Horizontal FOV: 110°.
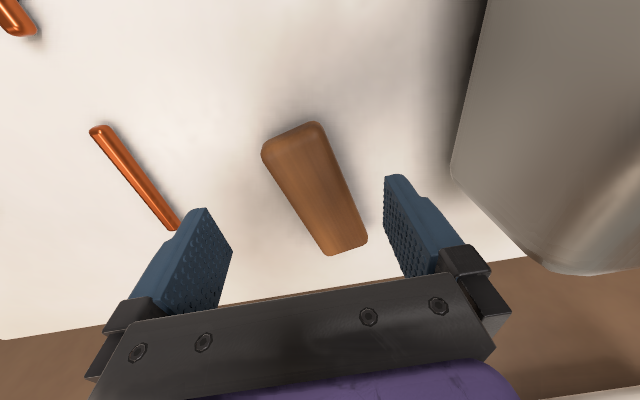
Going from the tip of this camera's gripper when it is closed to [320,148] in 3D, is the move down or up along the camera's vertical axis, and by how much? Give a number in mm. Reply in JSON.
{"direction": "up", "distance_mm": 53}

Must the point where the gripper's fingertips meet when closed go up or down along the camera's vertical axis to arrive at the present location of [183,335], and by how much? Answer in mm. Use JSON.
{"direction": "down", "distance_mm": 27}

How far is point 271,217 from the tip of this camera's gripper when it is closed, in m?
0.146

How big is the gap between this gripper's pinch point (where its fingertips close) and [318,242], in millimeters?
135

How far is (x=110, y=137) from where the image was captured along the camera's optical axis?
7.37 inches

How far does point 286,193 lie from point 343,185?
5.5 cm

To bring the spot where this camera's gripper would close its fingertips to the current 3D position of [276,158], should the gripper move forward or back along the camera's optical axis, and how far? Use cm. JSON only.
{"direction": "forward", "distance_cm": 5.9}

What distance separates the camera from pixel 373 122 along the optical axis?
0.208 m

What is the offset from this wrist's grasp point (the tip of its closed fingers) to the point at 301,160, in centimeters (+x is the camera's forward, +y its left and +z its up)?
(6.2, 0.5, 4.4)

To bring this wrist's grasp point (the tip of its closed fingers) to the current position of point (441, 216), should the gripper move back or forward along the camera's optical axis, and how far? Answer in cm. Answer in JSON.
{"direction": "back", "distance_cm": 4.2}

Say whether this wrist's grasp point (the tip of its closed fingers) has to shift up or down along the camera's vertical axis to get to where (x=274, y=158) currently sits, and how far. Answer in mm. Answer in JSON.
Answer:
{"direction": "up", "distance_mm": 45}

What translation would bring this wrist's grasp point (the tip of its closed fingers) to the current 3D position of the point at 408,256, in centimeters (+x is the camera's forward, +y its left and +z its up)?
(-3.1, -5.0, -1.5)

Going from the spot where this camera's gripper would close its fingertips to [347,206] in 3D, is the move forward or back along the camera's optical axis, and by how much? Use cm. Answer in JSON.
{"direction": "forward", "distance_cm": 9.9}

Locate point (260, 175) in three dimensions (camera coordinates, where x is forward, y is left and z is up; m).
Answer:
(0.233, 0.061, 0.025)

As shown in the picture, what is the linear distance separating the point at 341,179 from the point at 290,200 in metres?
0.053

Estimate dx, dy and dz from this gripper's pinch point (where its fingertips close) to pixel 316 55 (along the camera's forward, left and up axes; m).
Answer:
(0.042, -0.008, 0.120)

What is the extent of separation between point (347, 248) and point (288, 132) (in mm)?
150

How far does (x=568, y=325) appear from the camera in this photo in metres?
0.429

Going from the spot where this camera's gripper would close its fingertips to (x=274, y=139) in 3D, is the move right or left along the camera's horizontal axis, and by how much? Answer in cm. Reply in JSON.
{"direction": "left", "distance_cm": 2.8}

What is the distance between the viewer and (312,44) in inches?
6.63
